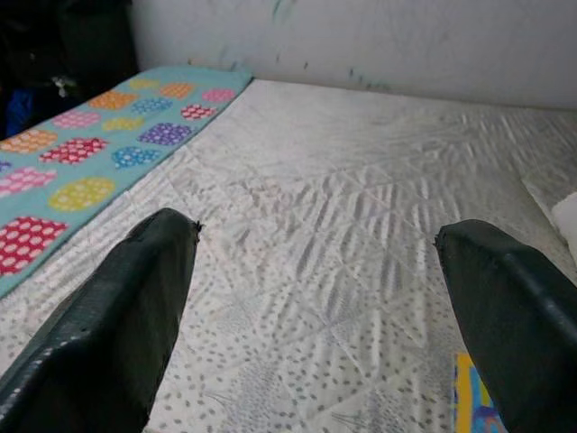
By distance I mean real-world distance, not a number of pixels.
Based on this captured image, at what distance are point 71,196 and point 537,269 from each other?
2.921 ft

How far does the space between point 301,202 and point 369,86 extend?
818mm

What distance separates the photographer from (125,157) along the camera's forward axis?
0.94 m

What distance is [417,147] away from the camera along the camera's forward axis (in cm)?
100.4

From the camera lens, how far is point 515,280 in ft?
0.23

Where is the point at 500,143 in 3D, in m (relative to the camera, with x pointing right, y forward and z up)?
(0.593, 1.032, 0.197)

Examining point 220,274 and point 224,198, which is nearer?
point 220,274

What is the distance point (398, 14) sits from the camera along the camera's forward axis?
1.25 meters

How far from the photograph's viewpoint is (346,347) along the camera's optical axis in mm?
504

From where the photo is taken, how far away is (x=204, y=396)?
1.467 feet

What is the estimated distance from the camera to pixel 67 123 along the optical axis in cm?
109.9

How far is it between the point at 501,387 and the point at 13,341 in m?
0.62

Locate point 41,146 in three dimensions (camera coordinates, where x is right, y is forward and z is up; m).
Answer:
(-0.662, 0.983, 0.181)

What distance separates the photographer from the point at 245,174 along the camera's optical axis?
87.4 cm

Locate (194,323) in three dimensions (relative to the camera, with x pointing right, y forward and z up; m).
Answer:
(-0.137, 0.532, -0.157)

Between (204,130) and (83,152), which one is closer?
(83,152)

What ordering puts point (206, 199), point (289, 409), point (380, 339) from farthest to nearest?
point (206, 199), point (380, 339), point (289, 409)

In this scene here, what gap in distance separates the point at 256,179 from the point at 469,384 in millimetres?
579

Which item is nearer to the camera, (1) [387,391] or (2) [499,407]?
(2) [499,407]

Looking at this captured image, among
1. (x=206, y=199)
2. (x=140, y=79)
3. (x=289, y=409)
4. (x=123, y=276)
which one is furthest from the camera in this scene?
(x=140, y=79)

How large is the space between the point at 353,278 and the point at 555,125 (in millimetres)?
956

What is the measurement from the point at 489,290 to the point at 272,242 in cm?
60.4

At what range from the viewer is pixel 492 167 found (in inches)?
36.51
